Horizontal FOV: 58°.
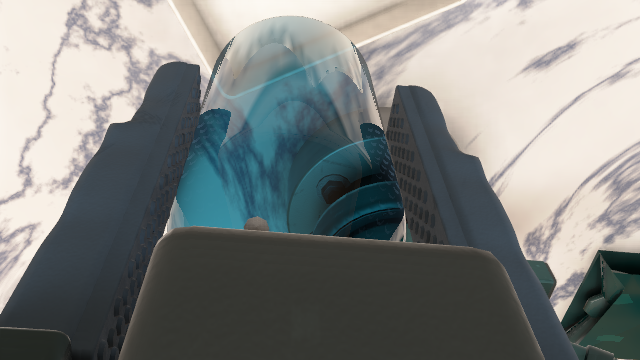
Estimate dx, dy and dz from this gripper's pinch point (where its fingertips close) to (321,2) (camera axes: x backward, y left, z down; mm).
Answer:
(-226, -8, -97)

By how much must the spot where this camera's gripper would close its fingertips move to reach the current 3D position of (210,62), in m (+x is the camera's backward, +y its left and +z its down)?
(-0.209, 0.064, -0.053)

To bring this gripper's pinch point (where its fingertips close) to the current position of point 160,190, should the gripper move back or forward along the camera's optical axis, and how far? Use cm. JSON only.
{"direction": "back", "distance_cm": 5.1}

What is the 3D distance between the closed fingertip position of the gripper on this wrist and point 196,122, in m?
0.029

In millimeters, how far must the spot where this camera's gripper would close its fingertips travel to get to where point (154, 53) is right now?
277

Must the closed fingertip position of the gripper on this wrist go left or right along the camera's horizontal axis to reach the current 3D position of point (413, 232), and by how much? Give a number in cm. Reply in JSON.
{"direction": "right", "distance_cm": 2.7}

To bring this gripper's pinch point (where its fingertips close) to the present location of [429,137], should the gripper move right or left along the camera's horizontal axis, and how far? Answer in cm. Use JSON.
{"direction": "right", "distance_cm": 3.3}

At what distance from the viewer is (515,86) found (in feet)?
1.424

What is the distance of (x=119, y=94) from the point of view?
429 mm

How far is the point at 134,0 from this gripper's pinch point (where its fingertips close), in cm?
27.2

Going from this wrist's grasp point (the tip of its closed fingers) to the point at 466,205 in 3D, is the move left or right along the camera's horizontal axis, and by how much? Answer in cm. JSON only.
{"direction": "right", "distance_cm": 3.6}

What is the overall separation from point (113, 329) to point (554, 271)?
52.0cm

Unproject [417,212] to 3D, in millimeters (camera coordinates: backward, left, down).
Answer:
(-127, -21, 7)

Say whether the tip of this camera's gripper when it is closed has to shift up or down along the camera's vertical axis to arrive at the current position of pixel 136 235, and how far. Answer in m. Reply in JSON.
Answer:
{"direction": "down", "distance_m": 0.032}

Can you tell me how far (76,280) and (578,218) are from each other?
49.3 cm

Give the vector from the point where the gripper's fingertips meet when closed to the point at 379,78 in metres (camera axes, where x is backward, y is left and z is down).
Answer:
(-0.261, -0.050, -0.052)

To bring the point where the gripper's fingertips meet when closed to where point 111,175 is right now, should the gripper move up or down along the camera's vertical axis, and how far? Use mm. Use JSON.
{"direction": "down", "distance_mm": 22}

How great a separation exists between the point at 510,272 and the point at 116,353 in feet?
0.214

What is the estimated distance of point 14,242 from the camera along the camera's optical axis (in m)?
0.501

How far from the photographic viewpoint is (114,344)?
0.085 metres
